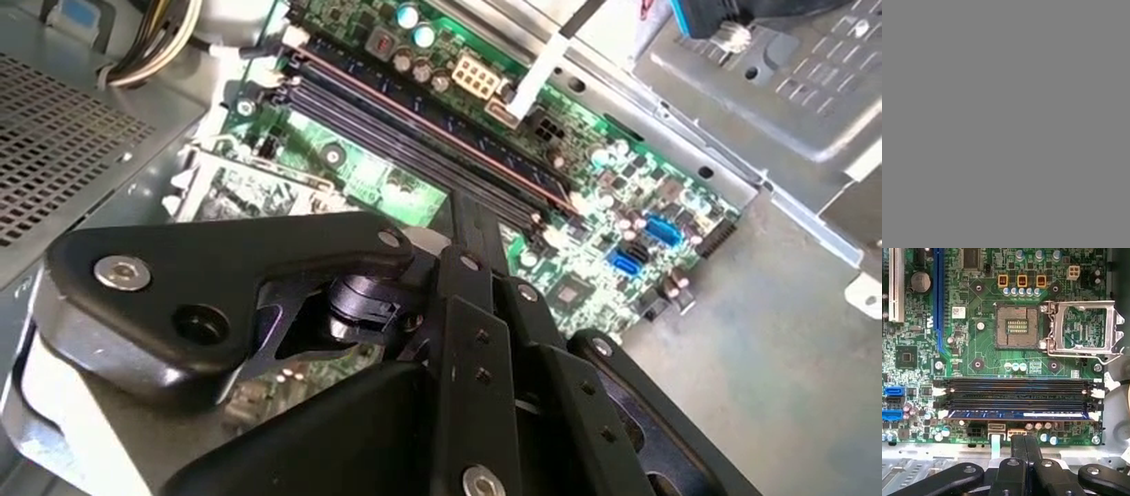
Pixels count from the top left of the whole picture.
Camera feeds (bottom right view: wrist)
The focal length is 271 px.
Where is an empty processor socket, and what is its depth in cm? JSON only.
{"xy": [1014, 324], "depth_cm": 26.7}
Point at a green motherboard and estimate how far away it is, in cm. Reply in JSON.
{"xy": [984, 296], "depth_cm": 26.8}
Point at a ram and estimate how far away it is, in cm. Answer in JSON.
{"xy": [1018, 415], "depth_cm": 25.0}
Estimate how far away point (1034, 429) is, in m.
0.26
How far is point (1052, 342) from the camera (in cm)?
26.3
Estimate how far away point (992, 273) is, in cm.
26.6
